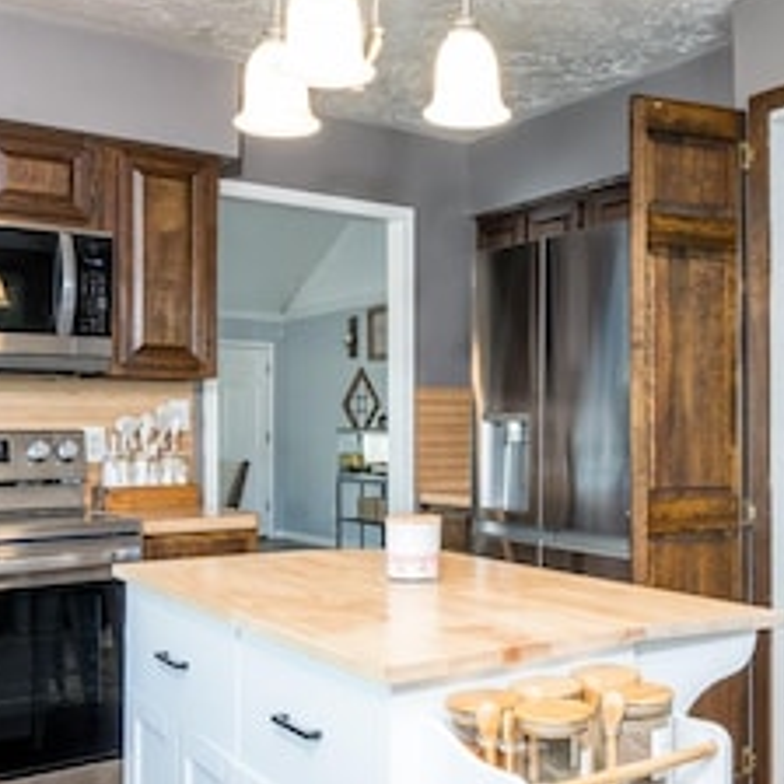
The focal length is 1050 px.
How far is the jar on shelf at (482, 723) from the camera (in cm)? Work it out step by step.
Edges: (492, 688), (493, 765)
Real size ≈ 9.6 cm
Size in the image = √((493 − 492)² + (765 − 688)²) = 77 px
Depth = focal length × real size / size in the image = 1050 × 9.6 / 77 = 130.9 cm
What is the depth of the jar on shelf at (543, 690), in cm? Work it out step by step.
Edges: (511, 689), (583, 689)
Real size ≈ 9.3 cm
Size in the image = 583 − 511 = 72 px
Depth = focal length × real size / size in the image = 1050 × 9.3 / 72 = 135.6 cm
